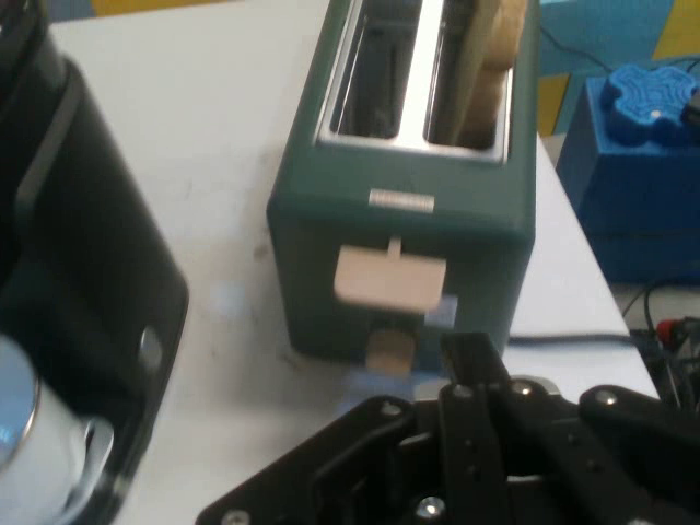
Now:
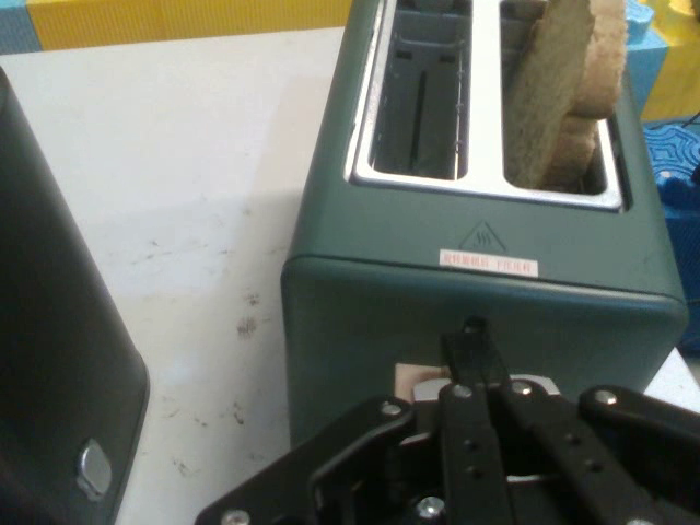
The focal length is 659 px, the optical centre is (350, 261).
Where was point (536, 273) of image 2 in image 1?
[432, 209]
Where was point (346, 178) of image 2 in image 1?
[312, 143]
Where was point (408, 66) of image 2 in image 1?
[379, 42]
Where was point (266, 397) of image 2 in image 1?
[275, 303]
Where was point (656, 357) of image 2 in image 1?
[518, 264]
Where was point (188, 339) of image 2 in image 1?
[217, 261]
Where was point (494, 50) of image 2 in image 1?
[434, 37]
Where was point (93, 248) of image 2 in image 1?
[143, 191]
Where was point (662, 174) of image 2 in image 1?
[652, 114]
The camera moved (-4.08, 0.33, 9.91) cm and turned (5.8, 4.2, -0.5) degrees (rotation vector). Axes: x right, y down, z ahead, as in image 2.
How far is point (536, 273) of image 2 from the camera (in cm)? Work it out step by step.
Match in image 1: (432, 209)
Lens distortion: small
With the camera's turn undone = (432, 209) rotated by (-5.8, -4.2, 0.5) degrees = (383, 276)
Shift in x = 383 − 536 = -153 px
Pixels from centre = 383 − 350 = 33 px
Depth = (focal length × move right − pixels from centre × move ahead) ÷ shift = (659 × (-4.08) − 33 × 9.91) ÷ (-153) = (-2688.72 − 327.03) ÷ (-153) = -3015.75 ÷ (-153) = 19.7 cm
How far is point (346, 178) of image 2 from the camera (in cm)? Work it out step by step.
Match in image 1: (312, 143)
Lens distortion: small
With the camera's turn undone = (312, 143) rotated by (-5.8, -4.2, 0.5) degrees = (265, 210)
Shift in x = 265 − 346 = -81 px
Pixels from centre = 265 − 350 = -85 px
Depth = (focal length × move right − pixels from centre × move ahead) ÷ shift = (659 × (-4.08) − (-85) × 9.91) ÷ (-81) = (-2688.72 − (-842.35)) ÷ (-81) = -1846.37 ÷ (-81) = 22.8 cm
